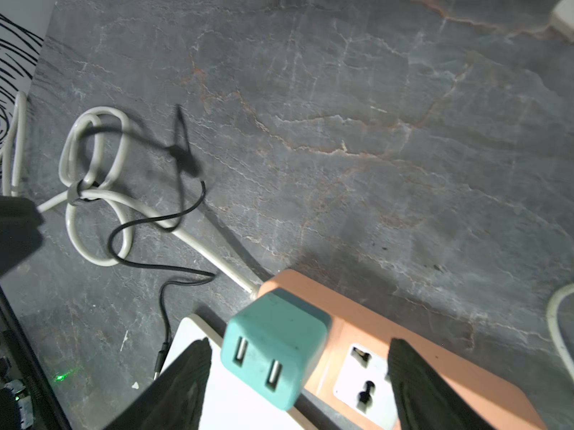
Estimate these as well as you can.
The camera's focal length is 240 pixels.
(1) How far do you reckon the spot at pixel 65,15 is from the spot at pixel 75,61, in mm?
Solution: 61
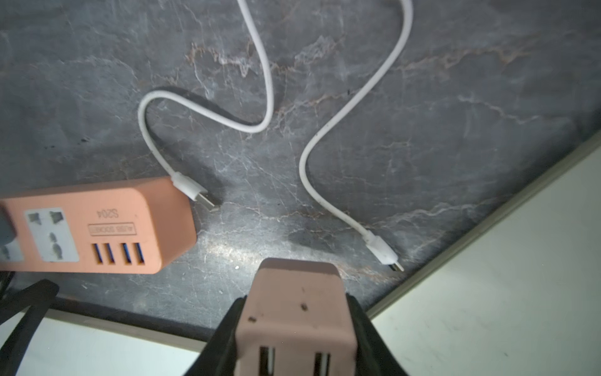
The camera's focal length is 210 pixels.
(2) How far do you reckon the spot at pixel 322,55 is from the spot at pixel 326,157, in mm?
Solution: 48
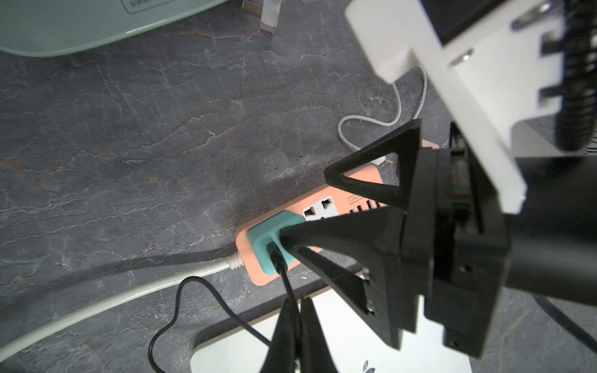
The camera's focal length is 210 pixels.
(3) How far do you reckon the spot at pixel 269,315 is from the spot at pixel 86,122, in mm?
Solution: 223
